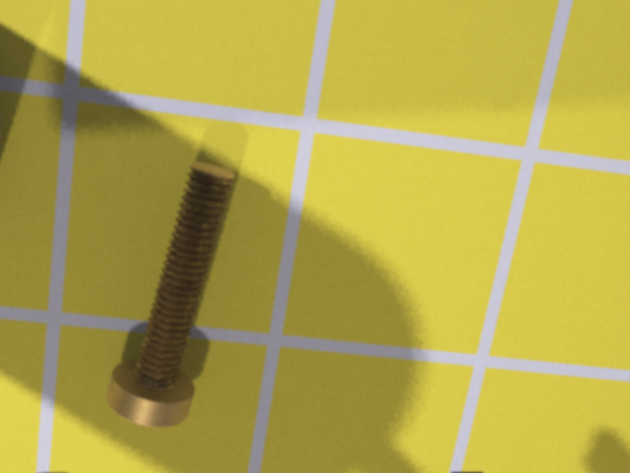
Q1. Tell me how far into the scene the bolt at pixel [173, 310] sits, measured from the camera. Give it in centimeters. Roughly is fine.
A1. I'd say 15 centimeters.

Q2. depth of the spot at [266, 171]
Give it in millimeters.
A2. It's about 161 millimeters away.

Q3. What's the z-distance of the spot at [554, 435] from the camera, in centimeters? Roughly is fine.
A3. 19 centimeters.

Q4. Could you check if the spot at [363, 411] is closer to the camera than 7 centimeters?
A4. nope

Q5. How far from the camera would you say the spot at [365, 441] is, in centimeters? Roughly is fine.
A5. 18 centimeters.

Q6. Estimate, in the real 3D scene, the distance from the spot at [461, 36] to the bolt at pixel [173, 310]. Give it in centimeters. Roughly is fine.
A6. It's about 9 centimeters.

